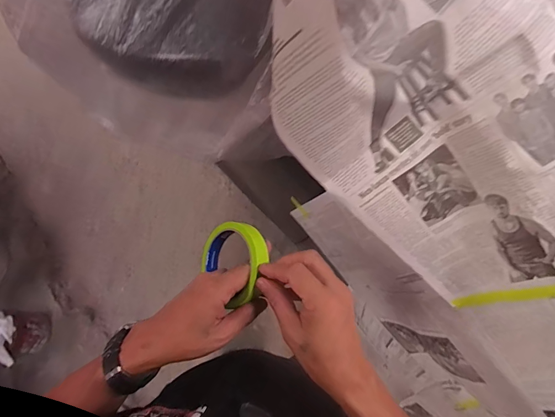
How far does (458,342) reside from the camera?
60.2cm

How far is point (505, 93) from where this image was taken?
38.6 centimetres

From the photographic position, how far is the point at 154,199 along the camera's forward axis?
1.52m

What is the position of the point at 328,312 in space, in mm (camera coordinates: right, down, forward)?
(44, 90, 319)

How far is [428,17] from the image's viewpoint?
14.55 inches

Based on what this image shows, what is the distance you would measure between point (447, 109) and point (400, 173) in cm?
8.7

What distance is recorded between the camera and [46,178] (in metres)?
1.46

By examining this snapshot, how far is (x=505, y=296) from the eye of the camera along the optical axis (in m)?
0.51

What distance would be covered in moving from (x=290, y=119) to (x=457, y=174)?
21.1 centimetres

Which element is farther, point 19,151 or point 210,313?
point 19,151

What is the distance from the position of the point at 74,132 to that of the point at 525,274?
166.9 centimetres

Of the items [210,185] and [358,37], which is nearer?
[358,37]

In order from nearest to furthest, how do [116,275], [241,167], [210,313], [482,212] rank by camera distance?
1. [210,313]
2. [482,212]
3. [241,167]
4. [116,275]

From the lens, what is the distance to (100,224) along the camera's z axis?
144.9cm

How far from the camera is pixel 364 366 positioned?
0.33 m

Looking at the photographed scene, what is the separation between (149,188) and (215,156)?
105.6 cm

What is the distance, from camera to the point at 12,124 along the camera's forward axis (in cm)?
153.8

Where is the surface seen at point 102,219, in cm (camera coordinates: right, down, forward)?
(-71.6, 4.4, 145.9)

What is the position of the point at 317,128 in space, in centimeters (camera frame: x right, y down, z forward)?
(4.4, -9.0, 41.2)

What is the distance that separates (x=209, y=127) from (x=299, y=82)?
189mm

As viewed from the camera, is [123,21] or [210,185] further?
[210,185]

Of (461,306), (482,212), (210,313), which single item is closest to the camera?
(210,313)

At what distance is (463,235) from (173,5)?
45.0cm
